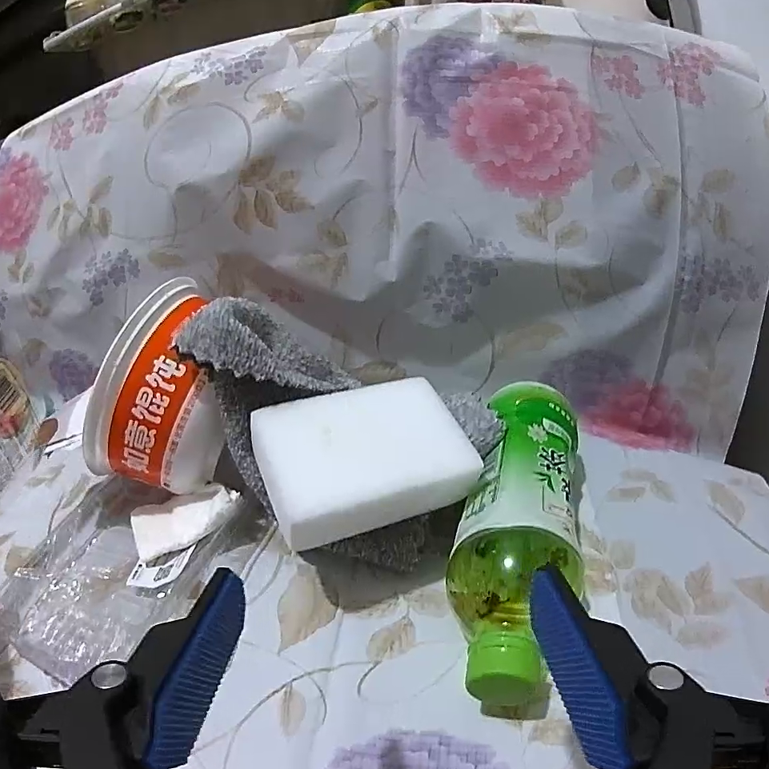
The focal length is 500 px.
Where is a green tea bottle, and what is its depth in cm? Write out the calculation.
Position in the image: (519, 525)
Edge pixels: (454, 543), (578, 543)
Apparent span = 578 − 454 = 124 px
Real span ≈ 5.7 cm
Distance = focal length × real span / apparent span = 500 × 5.7 / 124 = 23.0 cm
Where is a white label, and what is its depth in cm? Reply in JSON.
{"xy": [150, 575], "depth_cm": 26.0}
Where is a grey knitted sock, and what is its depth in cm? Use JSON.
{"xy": [257, 362], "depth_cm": 23.5}
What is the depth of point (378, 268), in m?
0.35
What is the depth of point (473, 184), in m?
0.31
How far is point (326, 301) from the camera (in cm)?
37.3
